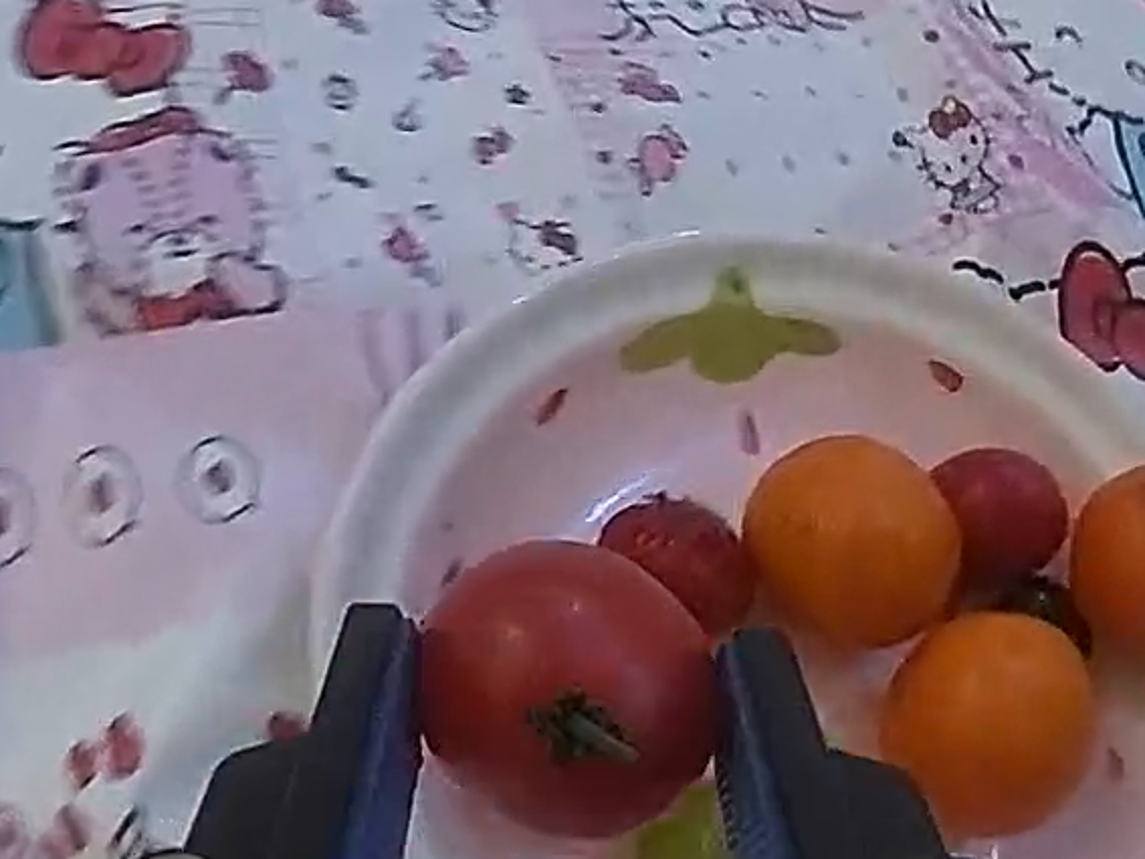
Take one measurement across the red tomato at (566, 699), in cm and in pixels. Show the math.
Real span: about 2.8 cm
Edges: (566, 542), (566, 835)
Apparent span = 835 - 542 = 293 px
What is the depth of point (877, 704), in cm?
23.3
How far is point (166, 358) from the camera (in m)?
0.235
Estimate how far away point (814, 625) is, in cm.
22.8
